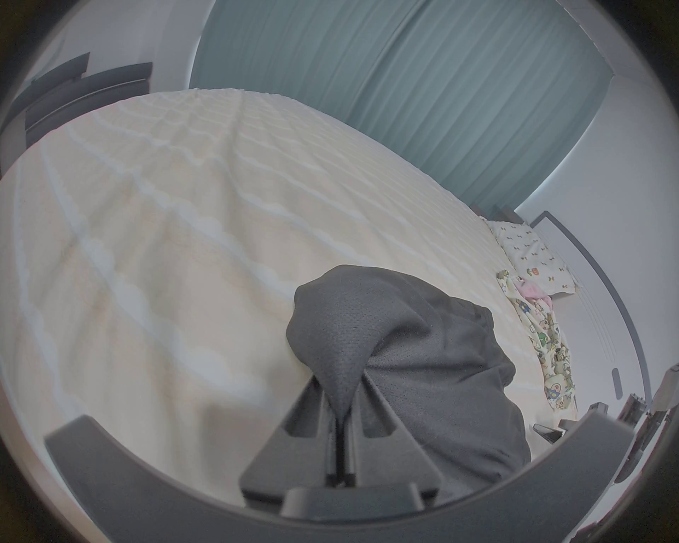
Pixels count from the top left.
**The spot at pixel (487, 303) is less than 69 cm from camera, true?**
yes

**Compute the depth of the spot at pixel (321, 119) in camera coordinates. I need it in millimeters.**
about 678 mm

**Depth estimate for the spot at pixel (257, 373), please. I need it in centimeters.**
about 9 cm

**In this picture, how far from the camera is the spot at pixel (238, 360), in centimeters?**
about 9 cm

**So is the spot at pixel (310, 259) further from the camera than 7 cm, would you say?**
yes

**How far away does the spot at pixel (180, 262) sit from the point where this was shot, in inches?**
about 4 in

